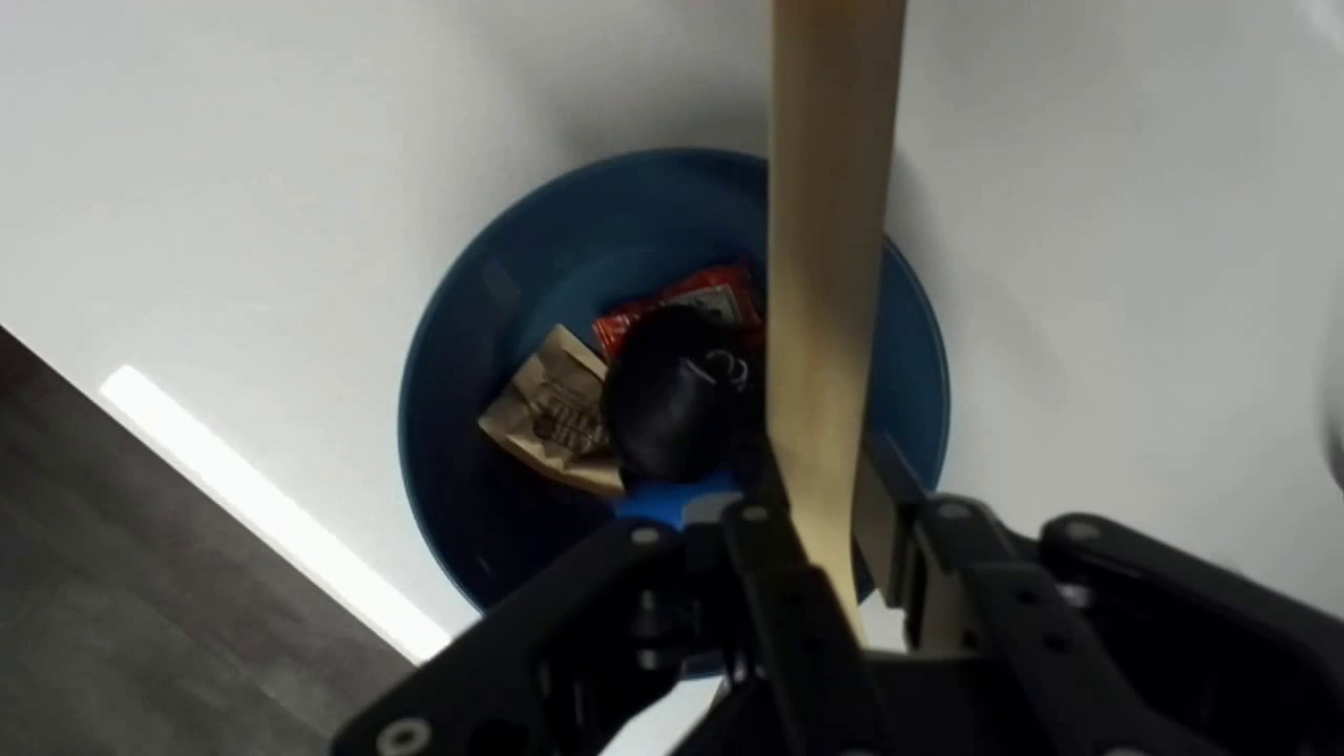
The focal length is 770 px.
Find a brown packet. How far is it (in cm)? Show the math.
Pixel: (543, 418)
Edge pixels: (516, 373), (615, 456)
Size in the image = √((615 − 516)² + (456 − 373)²) = 129 px
Real size ≈ 4.7 cm
Distance = focal length × real size ÷ size in the image = 770 × 4.7 ÷ 129 = 28.1 cm
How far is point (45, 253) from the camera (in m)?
0.26
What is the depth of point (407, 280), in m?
0.28
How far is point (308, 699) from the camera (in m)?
1.17
